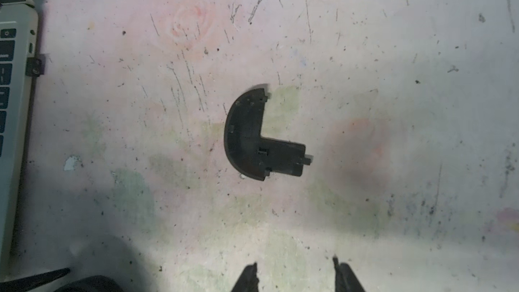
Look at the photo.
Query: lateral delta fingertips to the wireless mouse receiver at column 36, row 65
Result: 21.5 centimeters left
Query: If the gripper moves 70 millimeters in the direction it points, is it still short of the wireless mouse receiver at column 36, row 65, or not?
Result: yes
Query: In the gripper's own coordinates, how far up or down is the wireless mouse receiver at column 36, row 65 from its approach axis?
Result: 4.7 centimeters up
